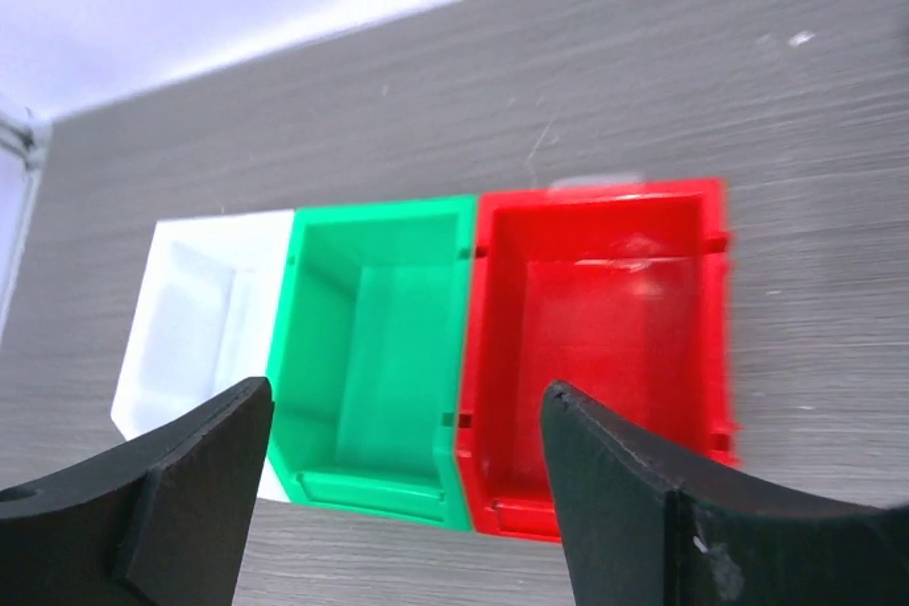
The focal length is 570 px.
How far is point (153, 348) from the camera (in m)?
0.40
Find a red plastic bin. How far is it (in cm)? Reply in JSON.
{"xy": [600, 260], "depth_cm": 35.2}
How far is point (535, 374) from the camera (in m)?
0.35
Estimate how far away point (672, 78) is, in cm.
36.9
